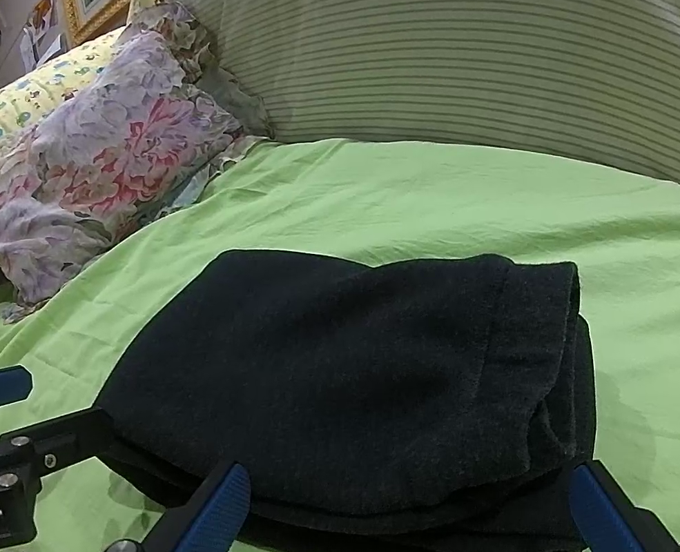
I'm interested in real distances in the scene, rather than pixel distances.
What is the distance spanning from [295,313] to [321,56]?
36.1 centimetres

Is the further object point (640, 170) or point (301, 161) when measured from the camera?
point (301, 161)

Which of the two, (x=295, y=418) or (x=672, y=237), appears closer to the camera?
(x=295, y=418)

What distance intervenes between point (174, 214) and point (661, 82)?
0.482 m

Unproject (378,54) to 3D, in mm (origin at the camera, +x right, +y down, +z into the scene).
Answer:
(30, -230, 394)

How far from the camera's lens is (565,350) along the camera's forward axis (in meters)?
0.140

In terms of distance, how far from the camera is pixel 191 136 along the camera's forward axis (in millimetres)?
495

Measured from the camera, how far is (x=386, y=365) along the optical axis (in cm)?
15.3

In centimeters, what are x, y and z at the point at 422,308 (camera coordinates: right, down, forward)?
(3.2, 1.3, 16.3)

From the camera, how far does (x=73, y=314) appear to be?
0.361 meters

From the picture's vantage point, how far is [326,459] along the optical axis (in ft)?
0.466

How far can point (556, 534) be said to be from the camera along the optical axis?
0.355 ft

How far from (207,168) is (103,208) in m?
0.143

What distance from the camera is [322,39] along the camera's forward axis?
16.49 inches

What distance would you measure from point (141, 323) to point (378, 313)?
0.793 feet

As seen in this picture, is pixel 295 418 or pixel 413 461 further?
pixel 295 418

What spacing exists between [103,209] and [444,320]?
0.437m

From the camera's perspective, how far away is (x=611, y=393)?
0.184m

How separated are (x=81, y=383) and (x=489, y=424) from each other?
0.308m

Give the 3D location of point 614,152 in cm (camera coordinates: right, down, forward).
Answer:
(23.3, -12.1, 30.6)

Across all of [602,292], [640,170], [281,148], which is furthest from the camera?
[281,148]

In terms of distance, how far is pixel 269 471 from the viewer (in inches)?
5.66

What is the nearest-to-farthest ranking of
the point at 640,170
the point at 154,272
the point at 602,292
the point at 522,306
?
the point at 522,306 < the point at 602,292 < the point at 640,170 < the point at 154,272
